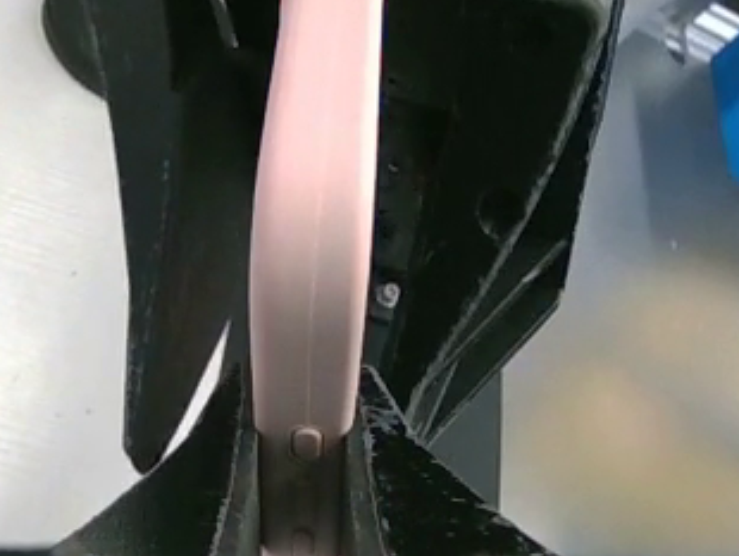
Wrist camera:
Looking through the camera, the spot at pixel (34,325) is about 0.438 m away.
Ranking the spot at pixel (549,366) and the spot at pixel (656,79) by depth, the farther comes out as the spot at pixel (656,79).
The spot at pixel (528,382) sits 0.573 m from the camera.
Of the spot at pixel (191,41) and the spot at pixel (477,342), the camera is closer to the spot at pixel (191,41).
The camera sees the spot at pixel (597,232) at a depth of 0.664 m.
